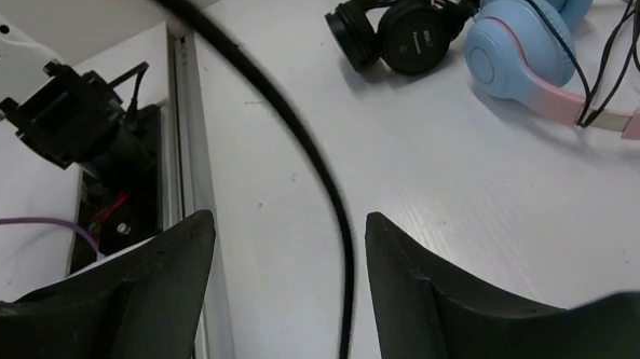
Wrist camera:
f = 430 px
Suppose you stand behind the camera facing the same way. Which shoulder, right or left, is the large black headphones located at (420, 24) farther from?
Left
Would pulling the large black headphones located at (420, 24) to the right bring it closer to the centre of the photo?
No
